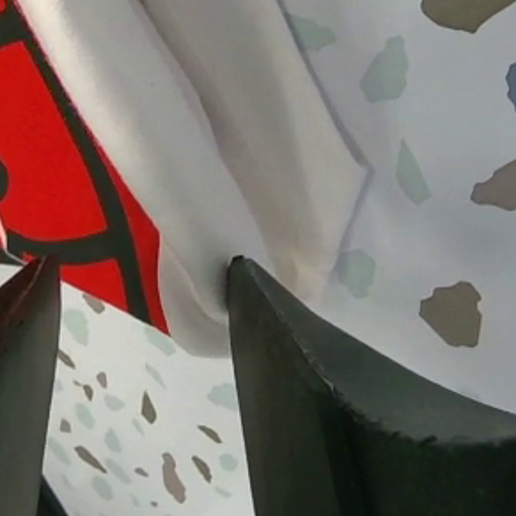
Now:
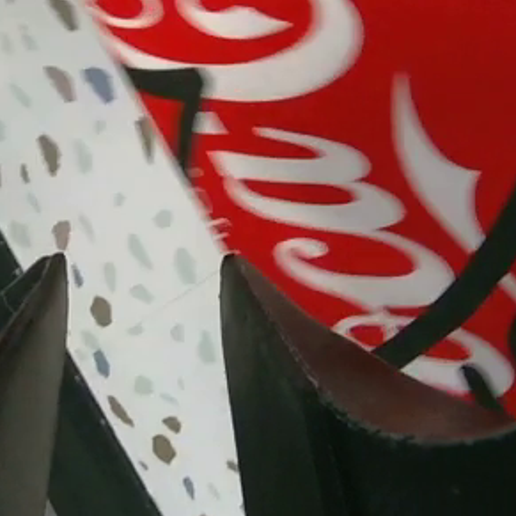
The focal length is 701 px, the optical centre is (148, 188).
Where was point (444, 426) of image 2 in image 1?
on the gripper
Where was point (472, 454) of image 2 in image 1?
on the gripper
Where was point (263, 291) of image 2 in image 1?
on the gripper
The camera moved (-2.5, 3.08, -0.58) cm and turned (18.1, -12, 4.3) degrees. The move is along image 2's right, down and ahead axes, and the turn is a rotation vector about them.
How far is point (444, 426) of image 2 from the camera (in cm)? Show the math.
In image 1: it moves with the camera, so can't triangulate
Depth ≈ 4.0 cm
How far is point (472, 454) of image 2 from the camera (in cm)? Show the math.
In image 1: it moves with the camera, so can't triangulate
Depth ≈ 4.1 cm
